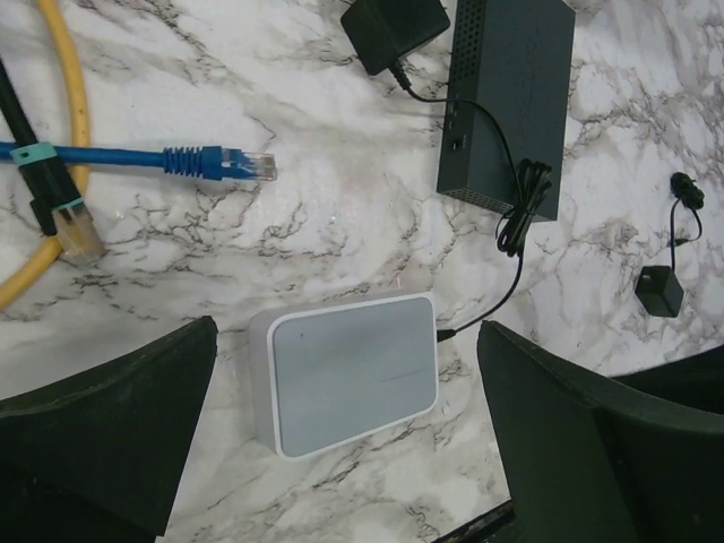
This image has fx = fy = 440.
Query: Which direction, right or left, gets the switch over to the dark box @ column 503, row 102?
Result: right
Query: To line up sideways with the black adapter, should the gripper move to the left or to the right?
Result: right
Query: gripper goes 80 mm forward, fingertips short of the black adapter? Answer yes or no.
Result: yes
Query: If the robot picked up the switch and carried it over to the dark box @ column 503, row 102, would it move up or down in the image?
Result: up
